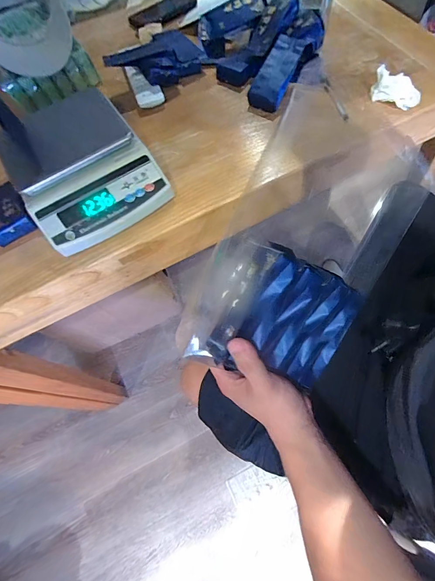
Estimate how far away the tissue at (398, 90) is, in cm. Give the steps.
Edges: (372, 85), (420, 100)
Actual size: about 9.3 cm
Size in the image = sqrt((420 - 372)^2 + (100 - 85)^2) = 50 px
Focal length: about 300 px
Depth = focal length * actual size / size in the image = 300 * 9.3 / 50 = 55.8 cm
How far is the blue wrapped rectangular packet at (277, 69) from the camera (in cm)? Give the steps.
Edges: (292, 37), (258, 109)
Actual size: about 14.9 cm
Size in the image = sqrt((292 - 258)^2 + (109 - 37)^2) = 80 px
Depth = focal length * actual size / size in the image = 300 * 14.9 / 80 = 55.9 cm
